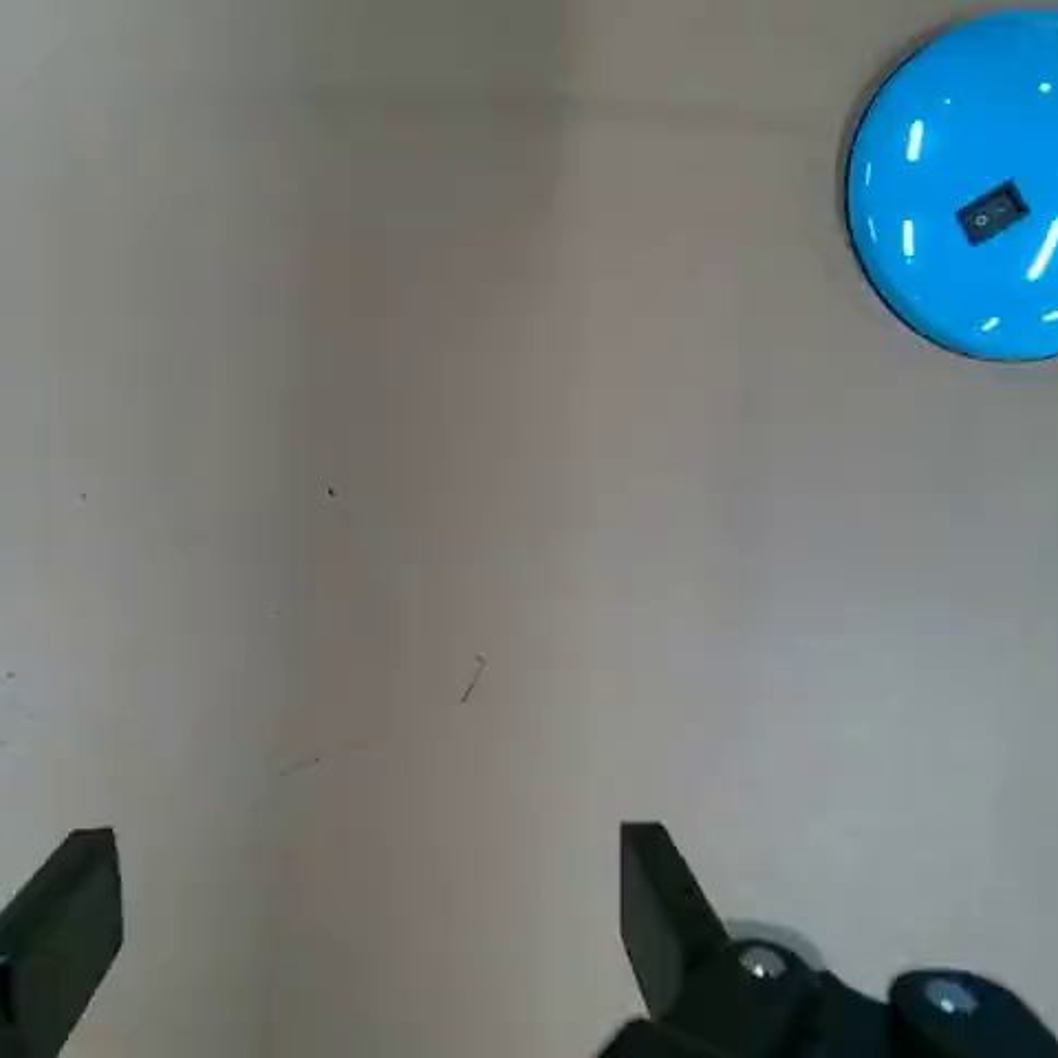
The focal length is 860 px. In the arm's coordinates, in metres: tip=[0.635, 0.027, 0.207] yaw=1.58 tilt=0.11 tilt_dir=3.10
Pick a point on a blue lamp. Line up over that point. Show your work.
Blue lamp: pixel (986, 159)
Spot straight below the gripper: (403, 661)
Offset right in the image ~ 0.225 m
Offset up in the image ~ 0.194 m
Image right, in the arm's axes = (cos(yaw), sin(yaw)) = (cos(1.58), sin(1.58)) = (-0.009, 1.000)
Image up, in the arm's axes = (-sin(yaw), cos(yaw)) = (-1.000, -0.009)
Move = offset right * image right + offset up * image up = 0.225 * (-0.009, 1.000) + 0.194 * (-1.000, -0.009) = (-0.196, 0.223) m
Target = tip + move = (0.635, 0.027) + (-0.196, 0.223) = (0.439, 0.250) m
Length of the move = sqrt((-0.196)**2 + 0.223**2) = 0.297 m
Lined up to begin with (within 0.02 m)? 0.297 >= 0.02, so no
